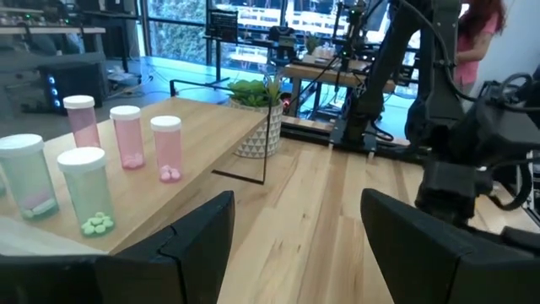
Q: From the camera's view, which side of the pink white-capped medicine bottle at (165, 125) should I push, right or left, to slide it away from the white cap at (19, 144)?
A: left
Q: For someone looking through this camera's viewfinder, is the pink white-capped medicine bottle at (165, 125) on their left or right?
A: left
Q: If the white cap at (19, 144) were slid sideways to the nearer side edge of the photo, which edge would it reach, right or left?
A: left
